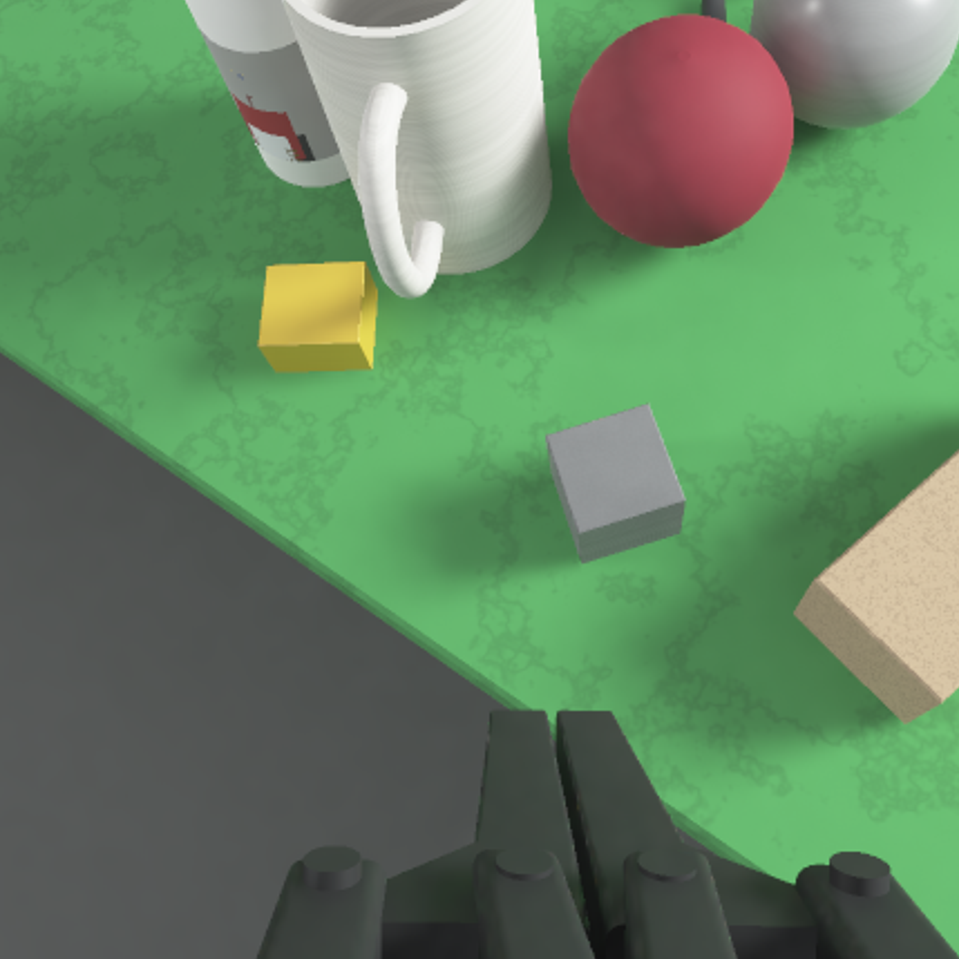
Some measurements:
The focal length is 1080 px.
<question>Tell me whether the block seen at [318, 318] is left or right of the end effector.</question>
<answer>left</answer>
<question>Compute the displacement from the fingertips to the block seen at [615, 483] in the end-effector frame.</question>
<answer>right 3.2cm, up 1.4cm, forward 18.4cm</answer>
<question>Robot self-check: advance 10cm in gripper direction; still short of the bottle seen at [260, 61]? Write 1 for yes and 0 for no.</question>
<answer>1</answer>
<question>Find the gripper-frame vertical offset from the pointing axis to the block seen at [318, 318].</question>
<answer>up 6.3cm</answer>
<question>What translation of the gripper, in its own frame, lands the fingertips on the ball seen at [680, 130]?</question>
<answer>right 5.1cm, up 11.6cm, forward 19.7cm</answer>
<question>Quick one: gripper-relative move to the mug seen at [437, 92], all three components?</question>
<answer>left 1.9cm, up 12.3cm, forward 18.0cm</answer>
